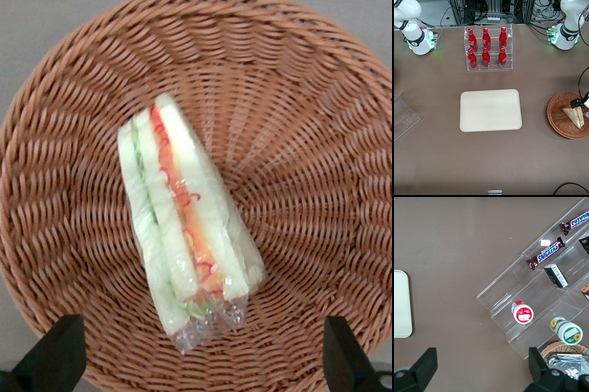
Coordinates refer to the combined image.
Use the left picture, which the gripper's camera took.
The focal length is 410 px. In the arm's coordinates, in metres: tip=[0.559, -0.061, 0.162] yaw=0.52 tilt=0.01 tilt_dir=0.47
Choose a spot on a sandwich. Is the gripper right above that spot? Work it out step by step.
Sandwich: pixel (183, 221)
Spot straight below the gripper: (211, 286)
Offset right in the image ≈ -0.016 m
Offset up in the image ≈ 0.026 m
Image right, in the arm's axes = (cos(yaw), sin(yaw)) = (cos(0.52), sin(0.52)) = (0.868, 0.497)
Image up, in the arm's axes = (-sin(yaw), cos(yaw)) = (-0.497, 0.868)
Move = offset right · image right + offset up · image up = -0.016 · (0.868, 0.497) + 0.026 · (-0.497, 0.868) = (-0.027, 0.015) m
New position = tip + move = (0.559, -0.061) + (-0.027, 0.015) = (0.532, -0.046) m
Length of the move = √((-0.027)² + 0.015²) = 0.031 m
Lined up (within 0.02 m)? 0.031 ≥ 0.02, so no
